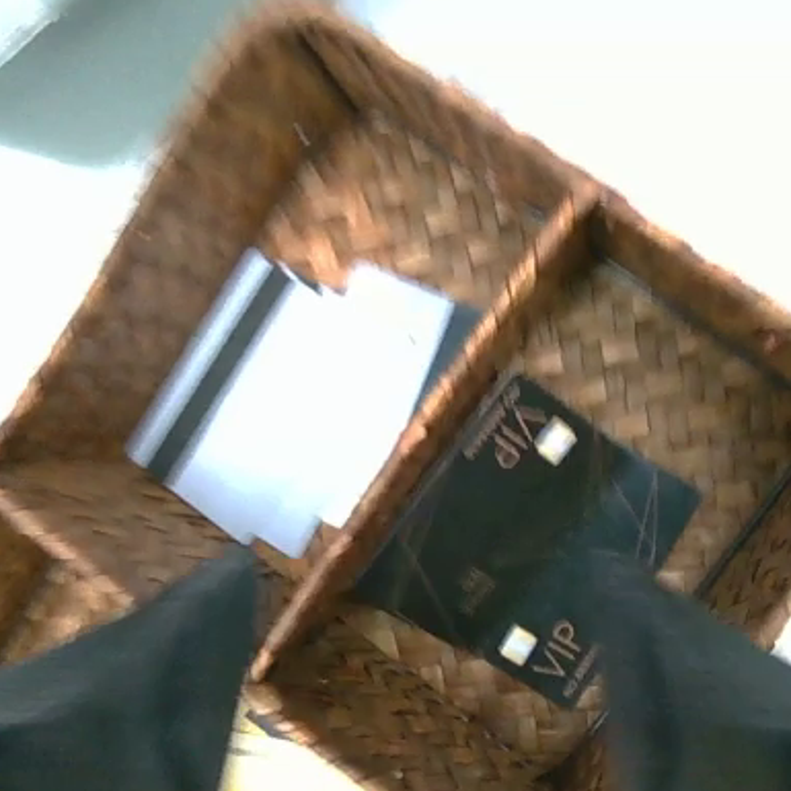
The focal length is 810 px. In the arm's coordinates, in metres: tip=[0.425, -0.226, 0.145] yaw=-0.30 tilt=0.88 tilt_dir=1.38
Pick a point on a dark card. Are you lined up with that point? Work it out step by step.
Dark card: pixel (533, 492)
Where the gripper would land, going straight down: (487, 526)
Offset right in the picture ≈ 0.015 m
Offset up in the picture ≈ 0.012 m
Picture right, in the arm's axes = (cos(yaw), sin(yaw)) = (cos(-0.30), sin(-0.30)) = (0.955, -0.296)
Picture up, in the arm's axes = (-sin(yaw), cos(yaw)) = (0.296, 0.955)
Move = offset right · picture right + offset up · picture up = 0.015 · (0.955, -0.296) + 0.012 · (0.296, 0.955) = (0.018, 0.007) m
Goal = tip + move = (0.425, -0.226) + (0.018, 0.007) = (0.443, -0.219) m
Distance to move = √(0.018² + 0.007²) = 0.019 m
Lined up (within 0.02 m)? 0.019 < 0.02, so yes
